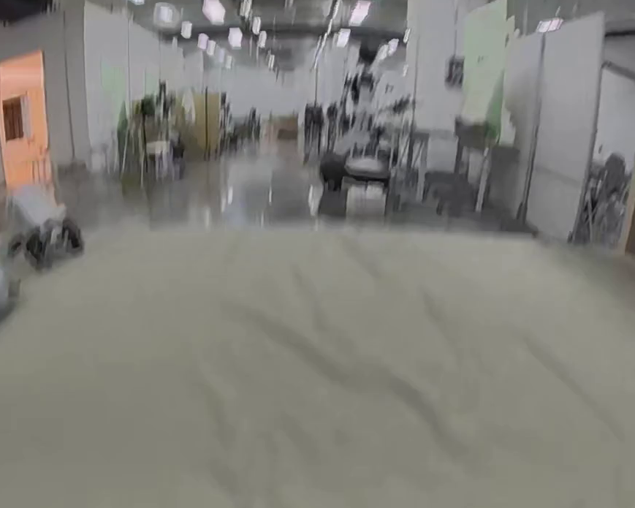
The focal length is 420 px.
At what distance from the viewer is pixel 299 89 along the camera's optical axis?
674.6 cm

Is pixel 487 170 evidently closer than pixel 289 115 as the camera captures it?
Yes

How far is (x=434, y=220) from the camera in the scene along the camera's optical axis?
3534mm

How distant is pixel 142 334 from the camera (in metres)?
0.539

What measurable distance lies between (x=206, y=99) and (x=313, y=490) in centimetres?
719.1

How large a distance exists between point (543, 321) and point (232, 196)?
378.9cm

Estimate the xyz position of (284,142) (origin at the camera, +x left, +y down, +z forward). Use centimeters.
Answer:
(52.2, -189.7, 693.1)

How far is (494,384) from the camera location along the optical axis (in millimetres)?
475

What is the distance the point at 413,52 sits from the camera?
5.478 meters

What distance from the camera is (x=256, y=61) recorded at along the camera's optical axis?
6.628 metres

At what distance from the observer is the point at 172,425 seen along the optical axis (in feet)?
1.211

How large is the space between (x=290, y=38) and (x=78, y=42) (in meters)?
3.430

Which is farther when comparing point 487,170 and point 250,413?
point 487,170

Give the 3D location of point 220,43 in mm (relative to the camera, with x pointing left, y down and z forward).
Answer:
(1534, -3683, 6526)

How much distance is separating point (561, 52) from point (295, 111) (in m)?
4.748

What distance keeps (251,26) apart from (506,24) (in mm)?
4596

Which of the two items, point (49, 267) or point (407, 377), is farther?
point (49, 267)

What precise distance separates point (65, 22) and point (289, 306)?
288.42 inches

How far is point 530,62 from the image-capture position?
10.666 feet

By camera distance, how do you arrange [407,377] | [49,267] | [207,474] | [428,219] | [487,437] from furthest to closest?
[428,219] > [49,267] > [407,377] > [487,437] > [207,474]

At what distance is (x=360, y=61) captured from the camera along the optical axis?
393.0 cm

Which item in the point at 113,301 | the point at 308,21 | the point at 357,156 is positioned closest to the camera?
the point at 113,301

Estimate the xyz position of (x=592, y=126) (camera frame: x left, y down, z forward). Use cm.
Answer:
(-180.7, -93.4, 234.7)
